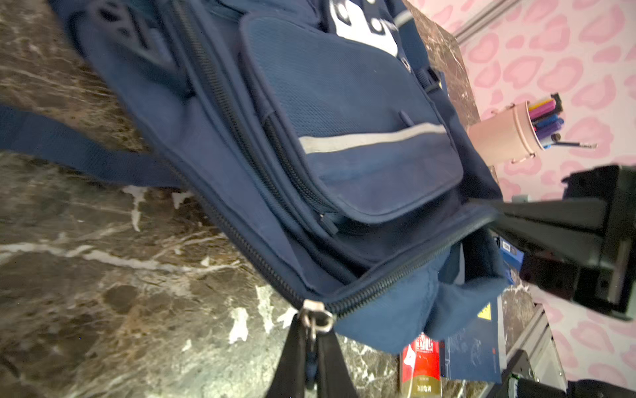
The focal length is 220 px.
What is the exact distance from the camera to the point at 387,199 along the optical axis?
0.136m

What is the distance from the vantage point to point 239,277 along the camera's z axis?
0.599 ft

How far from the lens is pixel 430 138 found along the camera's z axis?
0.214m

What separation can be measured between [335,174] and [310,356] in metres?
0.080

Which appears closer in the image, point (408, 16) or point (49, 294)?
point (49, 294)

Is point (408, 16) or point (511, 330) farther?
point (511, 330)

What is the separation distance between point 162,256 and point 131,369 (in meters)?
0.064

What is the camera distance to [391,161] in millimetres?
163

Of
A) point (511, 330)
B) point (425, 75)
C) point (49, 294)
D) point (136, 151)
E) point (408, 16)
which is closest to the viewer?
point (49, 294)

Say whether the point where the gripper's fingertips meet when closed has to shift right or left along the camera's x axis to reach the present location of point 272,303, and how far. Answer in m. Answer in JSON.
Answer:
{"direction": "left", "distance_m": 0.032}

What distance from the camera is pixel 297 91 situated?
0.139 meters

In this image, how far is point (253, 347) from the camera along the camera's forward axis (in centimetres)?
17.7

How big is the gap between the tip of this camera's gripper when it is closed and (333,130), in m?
0.106

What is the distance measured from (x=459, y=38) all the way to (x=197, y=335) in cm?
90.5

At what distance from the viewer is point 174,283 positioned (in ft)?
0.519

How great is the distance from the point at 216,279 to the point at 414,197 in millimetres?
158

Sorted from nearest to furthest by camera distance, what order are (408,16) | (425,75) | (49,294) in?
(49,294) → (425,75) → (408,16)

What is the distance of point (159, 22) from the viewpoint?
0.382 feet

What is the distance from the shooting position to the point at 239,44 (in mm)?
125

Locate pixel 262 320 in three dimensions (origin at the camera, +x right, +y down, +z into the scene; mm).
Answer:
(-39, 95, 185)

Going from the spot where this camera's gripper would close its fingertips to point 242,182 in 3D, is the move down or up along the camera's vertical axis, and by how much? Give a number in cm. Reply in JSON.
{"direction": "up", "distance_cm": 5.8}

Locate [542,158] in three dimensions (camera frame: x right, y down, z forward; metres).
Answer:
(0.589, -0.096, 0.560)

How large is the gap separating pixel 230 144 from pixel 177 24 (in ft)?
0.206

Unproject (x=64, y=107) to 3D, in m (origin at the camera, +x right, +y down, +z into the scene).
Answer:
(-0.162, -0.056, 0.146)

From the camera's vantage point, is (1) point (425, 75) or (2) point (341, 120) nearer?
(2) point (341, 120)

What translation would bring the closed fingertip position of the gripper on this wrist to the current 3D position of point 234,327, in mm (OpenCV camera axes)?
(-58, 42, 79)

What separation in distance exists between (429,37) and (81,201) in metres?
0.680
